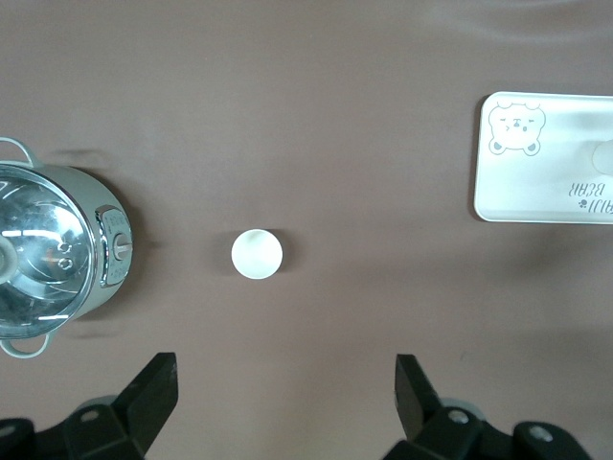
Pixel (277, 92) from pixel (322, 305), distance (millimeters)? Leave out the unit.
375
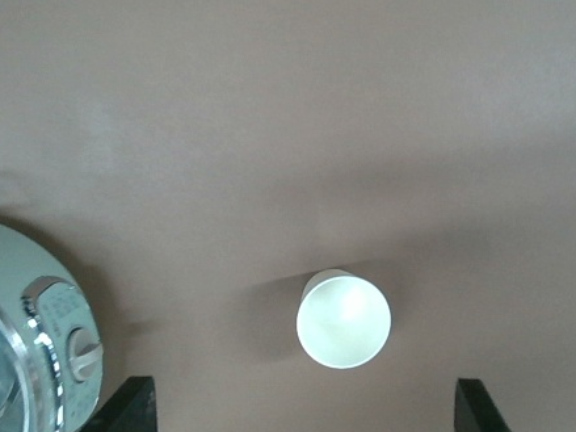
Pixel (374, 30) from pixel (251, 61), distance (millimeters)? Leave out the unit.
119
